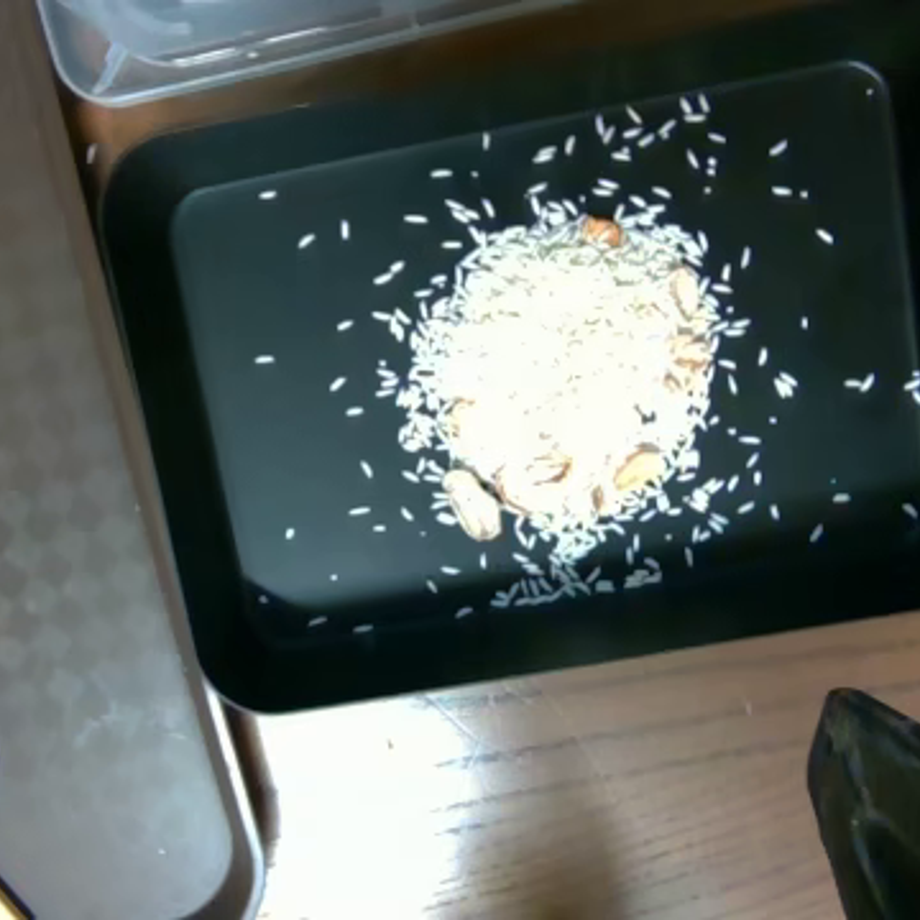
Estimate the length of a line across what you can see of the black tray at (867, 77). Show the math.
Actual size ~ 19.8 cm
Edges: (539, 65), (636, 653)
Size in the image = sqrt((636 - 539)**2 + (653 - 65)**2) = 596 px
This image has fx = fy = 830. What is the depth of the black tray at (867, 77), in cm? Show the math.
Depth = focal length * actual size / size in the image = 830 * 19.8 / 596 = 27.6 cm
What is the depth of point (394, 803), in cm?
31.8
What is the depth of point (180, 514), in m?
0.284
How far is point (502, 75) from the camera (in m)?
0.273
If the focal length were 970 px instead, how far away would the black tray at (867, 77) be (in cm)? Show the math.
Depth = focal length * actual size / size in the image = 970 * 19.8 / 596 = 32.2 cm
